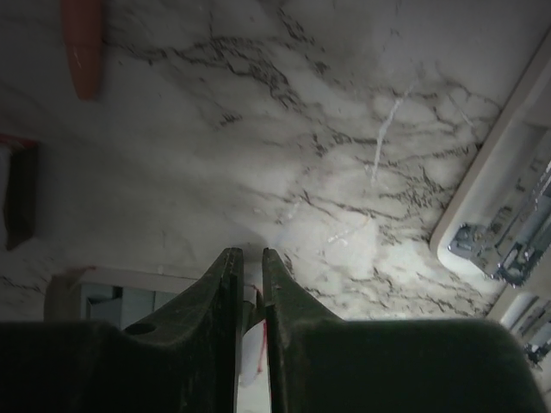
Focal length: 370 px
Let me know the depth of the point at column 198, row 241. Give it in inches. about 6 inches
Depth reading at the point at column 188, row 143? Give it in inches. about 5 inches
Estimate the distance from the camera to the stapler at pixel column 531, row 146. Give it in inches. about 5 inches
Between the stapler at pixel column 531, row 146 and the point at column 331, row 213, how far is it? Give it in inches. about 3 inches
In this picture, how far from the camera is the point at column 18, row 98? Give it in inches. about 5 inches
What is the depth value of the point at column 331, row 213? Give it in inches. about 6 inches
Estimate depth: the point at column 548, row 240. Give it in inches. about 5 inches
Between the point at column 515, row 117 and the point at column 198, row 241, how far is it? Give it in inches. about 5 inches
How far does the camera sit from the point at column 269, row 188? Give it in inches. about 6 inches
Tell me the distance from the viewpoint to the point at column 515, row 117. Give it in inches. about 5 inches
